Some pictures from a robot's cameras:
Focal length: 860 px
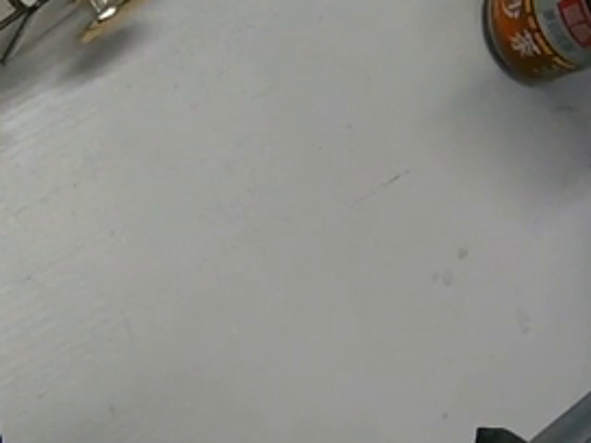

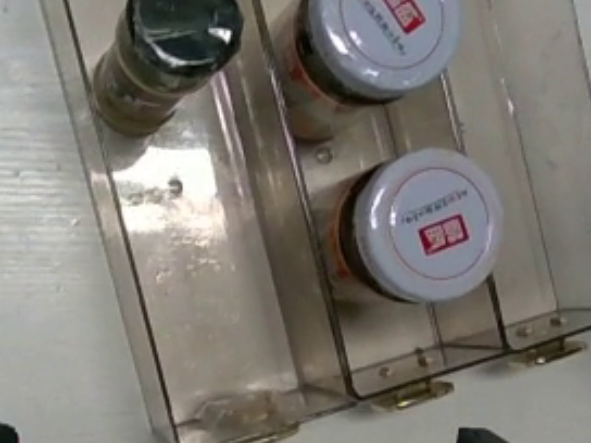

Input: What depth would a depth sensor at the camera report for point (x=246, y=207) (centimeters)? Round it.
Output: Relative to the camera, point (x=246, y=207) sits at a depth of 42cm.
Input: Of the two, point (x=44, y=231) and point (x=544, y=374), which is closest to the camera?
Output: The nearer to the camera, of point (x=44, y=231) and point (x=544, y=374), is point (x=44, y=231).
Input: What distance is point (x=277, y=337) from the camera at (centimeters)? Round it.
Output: In camera coordinates, point (x=277, y=337) has a depth of 42cm.
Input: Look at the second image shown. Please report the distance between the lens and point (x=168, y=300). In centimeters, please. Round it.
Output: The distance between the lens and point (x=168, y=300) is 40cm.
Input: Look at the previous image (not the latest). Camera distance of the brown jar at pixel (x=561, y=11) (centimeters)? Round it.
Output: From where the picture was taken, the brown jar at pixel (x=561, y=11) is about 40cm away.
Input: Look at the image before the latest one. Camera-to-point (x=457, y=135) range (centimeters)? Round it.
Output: Looking through the camera, point (x=457, y=135) is about 44cm away.
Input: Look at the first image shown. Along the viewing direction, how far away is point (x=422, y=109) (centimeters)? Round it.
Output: Seen from the camera, point (x=422, y=109) lies at a depth of 43cm.
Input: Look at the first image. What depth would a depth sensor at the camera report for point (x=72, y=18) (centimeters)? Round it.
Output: Point (x=72, y=18) has a depth from the camera of 32cm.
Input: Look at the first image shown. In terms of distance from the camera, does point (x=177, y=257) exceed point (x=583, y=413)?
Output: nope
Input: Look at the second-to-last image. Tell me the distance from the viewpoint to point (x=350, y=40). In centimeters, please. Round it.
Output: The distance from the camera to point (x=350, y=40) is 41cm.
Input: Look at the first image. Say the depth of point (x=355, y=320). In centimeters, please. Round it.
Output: The distance from the camera to point (x=355, y=320) is 40cm.
